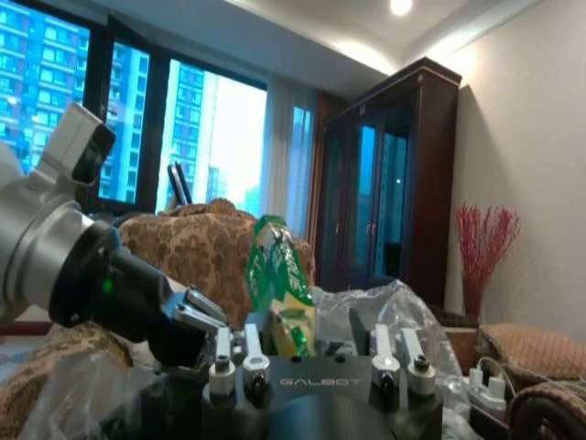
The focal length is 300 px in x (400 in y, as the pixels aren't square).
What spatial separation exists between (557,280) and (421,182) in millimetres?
917

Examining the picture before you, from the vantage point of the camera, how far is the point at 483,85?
221.5 centimetres

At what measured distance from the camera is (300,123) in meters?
3.533

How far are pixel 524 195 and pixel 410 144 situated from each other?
2.544ft

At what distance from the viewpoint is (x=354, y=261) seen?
9.296 ft

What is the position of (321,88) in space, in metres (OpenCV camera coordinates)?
(0.283, -1.110, 3.245)

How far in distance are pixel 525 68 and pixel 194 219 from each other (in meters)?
2.220

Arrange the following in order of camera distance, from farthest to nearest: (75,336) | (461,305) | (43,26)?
(43,26), (461,305), (75,336)

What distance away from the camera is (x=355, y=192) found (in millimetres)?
2919

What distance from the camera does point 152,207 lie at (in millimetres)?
2809

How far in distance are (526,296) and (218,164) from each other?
2.748 meters

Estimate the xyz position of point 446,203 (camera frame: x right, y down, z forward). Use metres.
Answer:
(1.188, -0.124, 2.339)

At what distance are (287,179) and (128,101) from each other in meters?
1.700

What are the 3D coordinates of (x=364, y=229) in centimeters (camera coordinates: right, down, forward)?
(63.2, 3.8, 272.6)

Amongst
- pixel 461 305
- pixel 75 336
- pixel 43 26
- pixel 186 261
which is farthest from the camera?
pixel 43 26

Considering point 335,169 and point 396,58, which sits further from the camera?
point 335,169

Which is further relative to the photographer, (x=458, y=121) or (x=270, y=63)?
(x=270, y=63)

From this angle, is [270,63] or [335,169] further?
[335,169]

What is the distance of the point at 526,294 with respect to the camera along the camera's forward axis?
1.835m

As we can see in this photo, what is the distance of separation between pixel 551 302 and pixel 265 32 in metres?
2.445

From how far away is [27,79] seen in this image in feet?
8.201

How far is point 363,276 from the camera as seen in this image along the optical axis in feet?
8.810

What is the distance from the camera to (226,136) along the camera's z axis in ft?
10.452
